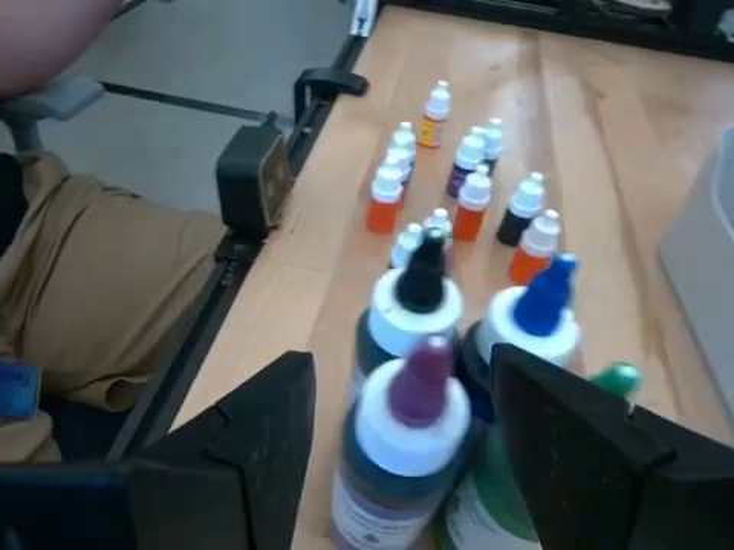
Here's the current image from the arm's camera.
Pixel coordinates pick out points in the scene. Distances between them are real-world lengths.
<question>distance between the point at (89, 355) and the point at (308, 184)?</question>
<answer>32.8 cm</answer>
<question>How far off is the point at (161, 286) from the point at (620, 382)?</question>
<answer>50.8 cm</answer>
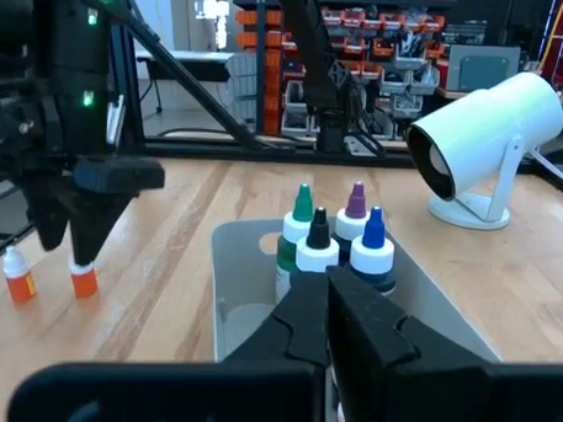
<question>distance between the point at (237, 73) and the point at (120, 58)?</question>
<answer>194.3 cm</answer>
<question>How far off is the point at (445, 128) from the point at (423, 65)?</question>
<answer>176.8 cm</answer>
